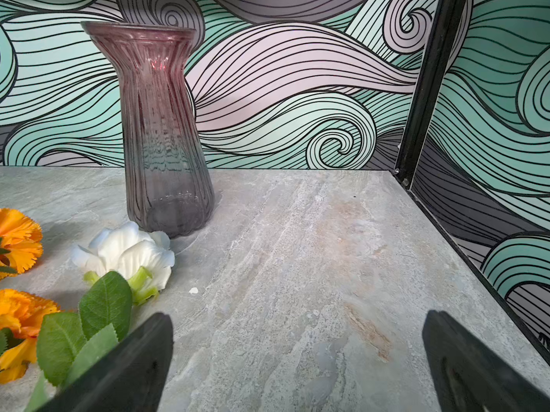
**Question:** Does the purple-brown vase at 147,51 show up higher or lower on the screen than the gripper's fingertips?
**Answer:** The purple-brown vase at 147,51 is higher in the 2D image.

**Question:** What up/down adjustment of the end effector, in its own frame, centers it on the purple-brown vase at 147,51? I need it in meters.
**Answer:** It's 0.078m up in the gripper's frame.

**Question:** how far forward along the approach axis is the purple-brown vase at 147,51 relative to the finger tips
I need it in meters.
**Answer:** Something like 0.192m.

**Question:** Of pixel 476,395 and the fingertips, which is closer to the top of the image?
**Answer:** The fingertips are closer to the top edge than pixel 476,395.

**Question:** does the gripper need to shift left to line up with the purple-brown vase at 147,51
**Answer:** yes

